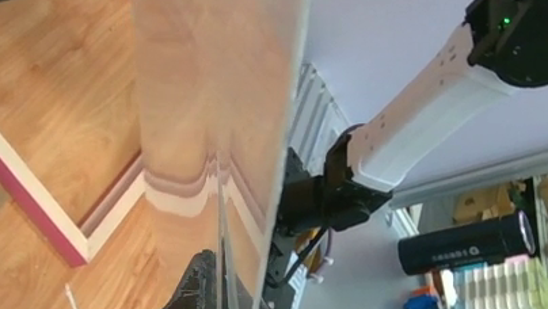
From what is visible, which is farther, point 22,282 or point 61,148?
point 61,148

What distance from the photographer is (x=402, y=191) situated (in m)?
1.067

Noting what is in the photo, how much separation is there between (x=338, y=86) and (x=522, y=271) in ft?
4.738

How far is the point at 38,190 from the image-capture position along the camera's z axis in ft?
1.429

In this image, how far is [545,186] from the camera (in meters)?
4.629

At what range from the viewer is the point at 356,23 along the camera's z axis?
0.921 metres

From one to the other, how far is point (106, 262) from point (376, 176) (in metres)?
0.301

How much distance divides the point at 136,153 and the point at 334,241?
15.03 inches

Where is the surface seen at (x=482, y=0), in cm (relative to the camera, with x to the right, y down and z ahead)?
(16.9, -12.5, 50.5)

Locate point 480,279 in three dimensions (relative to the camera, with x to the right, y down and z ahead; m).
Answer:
(0.732, 0.450, 2.128)

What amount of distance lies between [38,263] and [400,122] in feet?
1.168

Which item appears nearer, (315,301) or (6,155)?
(6,155)

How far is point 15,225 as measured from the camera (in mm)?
426

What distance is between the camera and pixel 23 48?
1.587ft

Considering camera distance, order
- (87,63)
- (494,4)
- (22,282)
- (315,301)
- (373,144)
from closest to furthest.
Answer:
(22,282)
(494,4)
(87,63)
(373,144)
(315,301)

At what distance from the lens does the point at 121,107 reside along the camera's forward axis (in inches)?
22.21

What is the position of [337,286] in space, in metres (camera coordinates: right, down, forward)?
(0.087, 0.186, 0.821)

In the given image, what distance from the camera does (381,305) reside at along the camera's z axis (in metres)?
0.924

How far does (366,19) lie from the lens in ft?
2.996

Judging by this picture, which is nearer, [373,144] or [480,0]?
[480,0]

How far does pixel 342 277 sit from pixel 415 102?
35.3cm

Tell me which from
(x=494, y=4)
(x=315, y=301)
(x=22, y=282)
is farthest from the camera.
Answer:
(x=315, y=301)

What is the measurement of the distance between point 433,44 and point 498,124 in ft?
0.557
